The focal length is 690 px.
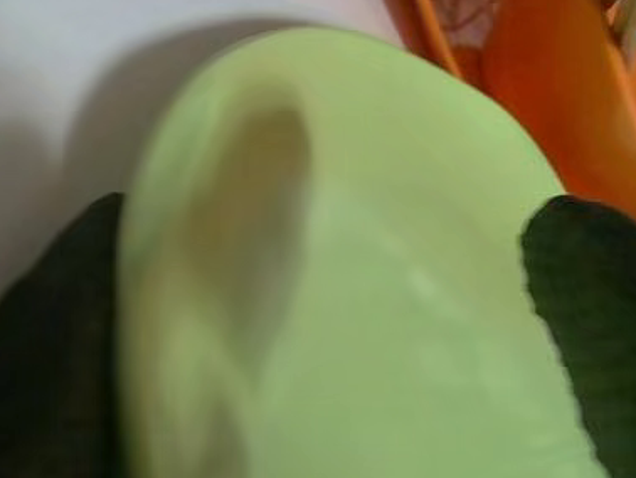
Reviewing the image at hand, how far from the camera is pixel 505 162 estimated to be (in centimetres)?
21.0

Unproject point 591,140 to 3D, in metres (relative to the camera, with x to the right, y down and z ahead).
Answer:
(0.097, -0.035, 0.242)

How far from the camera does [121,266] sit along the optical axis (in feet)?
0.258

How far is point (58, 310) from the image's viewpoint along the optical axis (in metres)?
0.068

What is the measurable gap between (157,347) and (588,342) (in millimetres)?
53

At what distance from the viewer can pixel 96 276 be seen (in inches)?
2.92

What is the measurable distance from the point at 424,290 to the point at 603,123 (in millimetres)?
106

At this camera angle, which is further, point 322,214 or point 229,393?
point 322,214

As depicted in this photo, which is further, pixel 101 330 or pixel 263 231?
pixel 263 231

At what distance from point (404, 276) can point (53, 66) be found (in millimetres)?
98

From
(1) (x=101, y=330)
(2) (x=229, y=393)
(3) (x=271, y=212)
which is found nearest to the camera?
(1) (x=101, y=330)

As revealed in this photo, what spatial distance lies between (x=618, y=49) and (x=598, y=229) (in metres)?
0.157

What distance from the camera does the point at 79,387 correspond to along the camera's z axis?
0.216 ft

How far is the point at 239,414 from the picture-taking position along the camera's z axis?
116 mm

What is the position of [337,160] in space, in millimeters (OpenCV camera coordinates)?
(5, -19, 162)

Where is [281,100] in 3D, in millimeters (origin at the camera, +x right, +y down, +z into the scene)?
(-8, -30, 145)

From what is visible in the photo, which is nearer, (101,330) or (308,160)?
(101,330)

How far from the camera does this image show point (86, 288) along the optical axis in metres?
0.072

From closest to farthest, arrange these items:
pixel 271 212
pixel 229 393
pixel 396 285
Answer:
pixel 229 393 < pixel 271 212 < pixel 396 285

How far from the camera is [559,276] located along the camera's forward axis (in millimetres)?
94

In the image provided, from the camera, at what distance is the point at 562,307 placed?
3.68 inches

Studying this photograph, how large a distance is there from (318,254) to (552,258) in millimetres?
61

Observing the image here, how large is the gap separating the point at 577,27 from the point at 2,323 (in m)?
0.217
